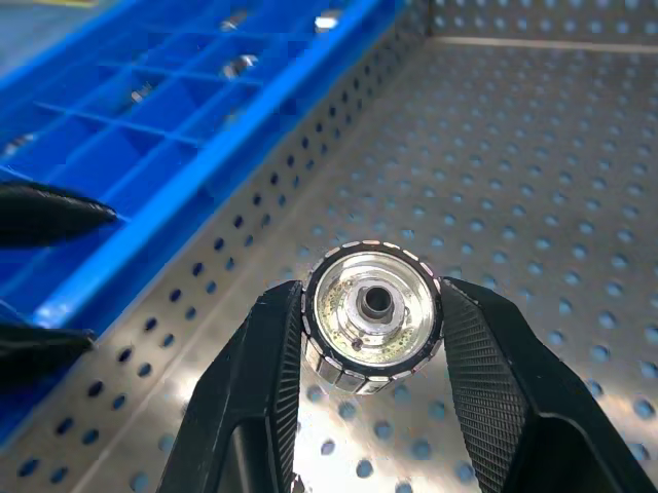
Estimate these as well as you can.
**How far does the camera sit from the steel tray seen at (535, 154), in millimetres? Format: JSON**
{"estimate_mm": 240}

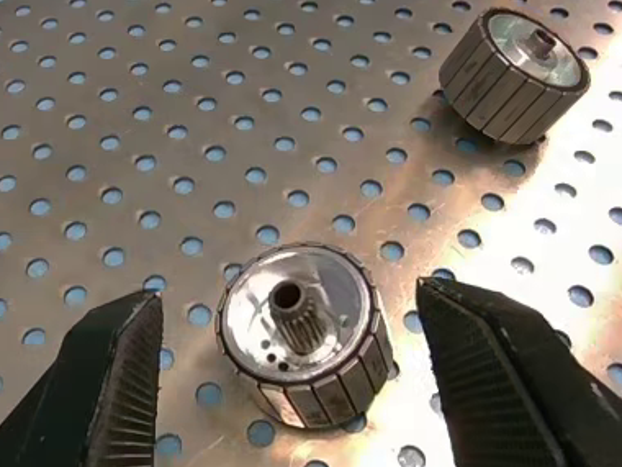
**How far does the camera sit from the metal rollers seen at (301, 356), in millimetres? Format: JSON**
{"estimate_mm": 143}

